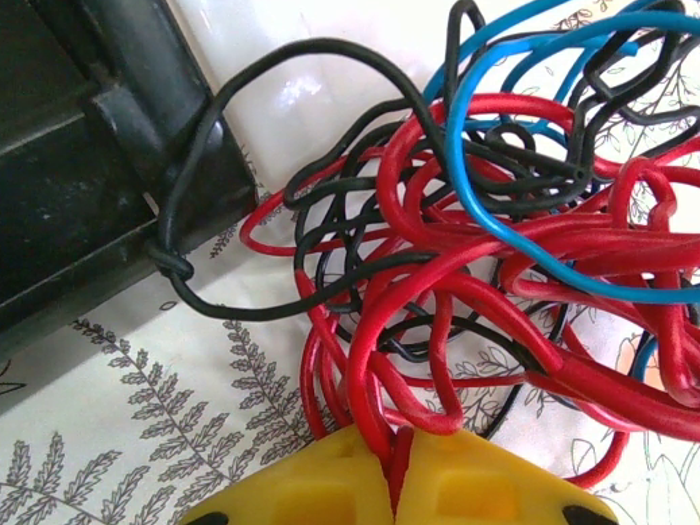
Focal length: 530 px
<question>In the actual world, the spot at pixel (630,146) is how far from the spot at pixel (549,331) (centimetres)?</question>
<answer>5.7 cm</answer>
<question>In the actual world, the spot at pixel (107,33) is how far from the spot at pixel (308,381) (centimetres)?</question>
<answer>6.8 cm</answer>
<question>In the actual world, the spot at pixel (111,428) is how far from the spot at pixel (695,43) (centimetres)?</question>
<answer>16.3 cm</answer>
